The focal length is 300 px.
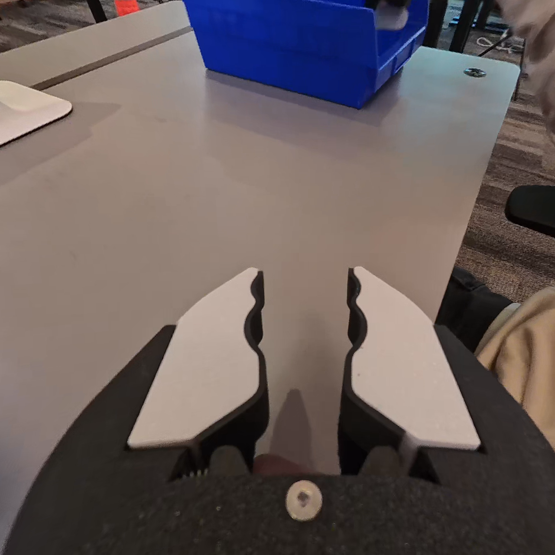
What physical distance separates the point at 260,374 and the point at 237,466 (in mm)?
23

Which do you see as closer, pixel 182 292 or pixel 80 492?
pixel 80 492

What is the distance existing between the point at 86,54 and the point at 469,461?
0.73 metres

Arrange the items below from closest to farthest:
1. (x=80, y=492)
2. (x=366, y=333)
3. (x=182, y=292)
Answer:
1. (x=80, y=492)
2. (x=366, y=333)
3. (x=182, y=292)

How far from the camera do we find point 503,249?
1.18 m

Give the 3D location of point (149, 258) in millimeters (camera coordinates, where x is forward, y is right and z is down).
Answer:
(259, -102, -14)

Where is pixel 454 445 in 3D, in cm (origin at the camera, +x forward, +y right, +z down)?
(5.5, 3.6, 3.4)

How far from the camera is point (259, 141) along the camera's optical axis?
1.196 feet

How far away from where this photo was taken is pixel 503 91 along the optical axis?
1.387 ft

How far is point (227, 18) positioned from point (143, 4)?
402.7 cm

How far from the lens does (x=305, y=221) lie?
10.86 inches

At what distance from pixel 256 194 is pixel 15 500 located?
0.27 metres

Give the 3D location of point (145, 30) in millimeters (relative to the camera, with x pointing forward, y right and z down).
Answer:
(629, -245, -468)

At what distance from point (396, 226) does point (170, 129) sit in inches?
11.66

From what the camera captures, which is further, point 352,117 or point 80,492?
point 352,117

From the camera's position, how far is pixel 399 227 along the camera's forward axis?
0.27m

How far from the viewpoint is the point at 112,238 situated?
27.6 centimetres

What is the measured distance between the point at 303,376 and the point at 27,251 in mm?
251

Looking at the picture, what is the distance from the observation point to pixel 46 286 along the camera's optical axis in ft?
0.81

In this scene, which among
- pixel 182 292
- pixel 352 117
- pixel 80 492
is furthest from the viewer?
pixel 352 117

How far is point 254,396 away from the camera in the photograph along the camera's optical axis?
0.230ft

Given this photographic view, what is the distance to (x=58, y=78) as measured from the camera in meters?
0.49

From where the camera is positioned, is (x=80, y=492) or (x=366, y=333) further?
(x=366, y=333)
